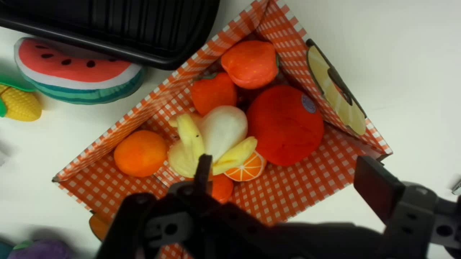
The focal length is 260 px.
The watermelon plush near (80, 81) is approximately 5 centimetres in width.
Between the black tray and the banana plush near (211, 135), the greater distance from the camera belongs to the black tray.
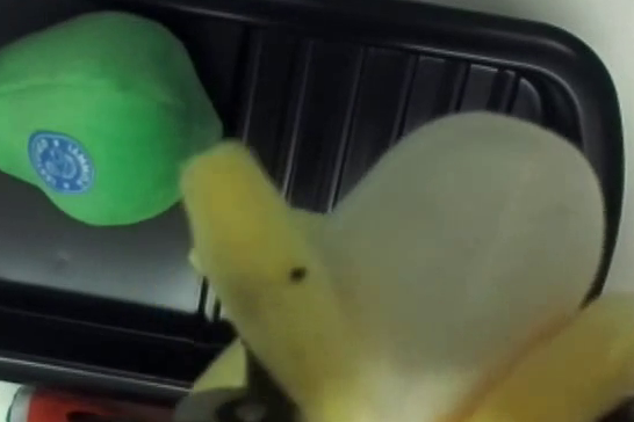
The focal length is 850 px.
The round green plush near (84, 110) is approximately 7 centimetres in width.
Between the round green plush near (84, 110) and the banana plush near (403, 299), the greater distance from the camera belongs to the round green plush.
